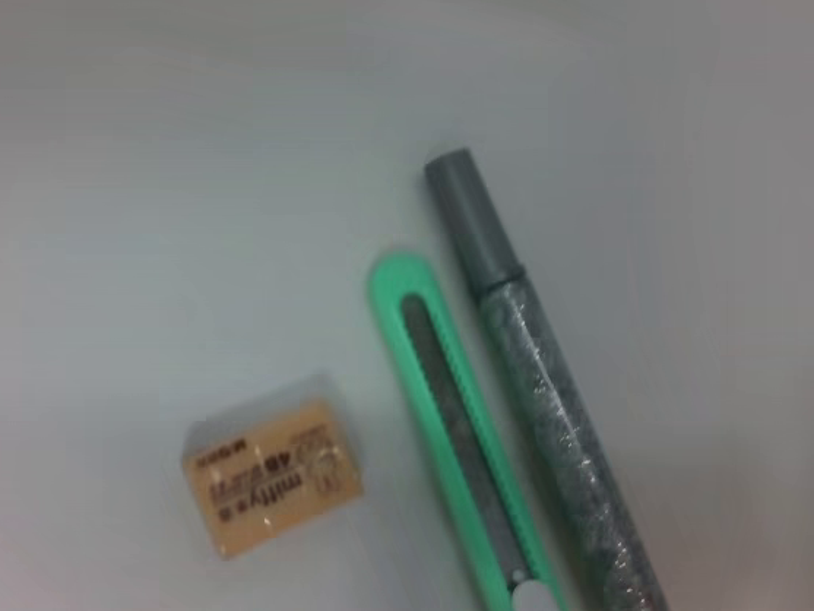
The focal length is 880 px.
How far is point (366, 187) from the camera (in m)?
0.207
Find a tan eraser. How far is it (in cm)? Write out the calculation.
Position in the image: (272, 465)
Edge pixels: (199, 508), (348, 443)
Size in the image = sqrt((348 - 199)^2 + (508 - 443)^2) = 163 px
Physical size: about 3.2 cm
Distance = focal length * physical size / size in the image = 880 * 3.2 / 163 = 17.3 cm
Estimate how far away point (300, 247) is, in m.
0.201
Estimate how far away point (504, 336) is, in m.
0.198
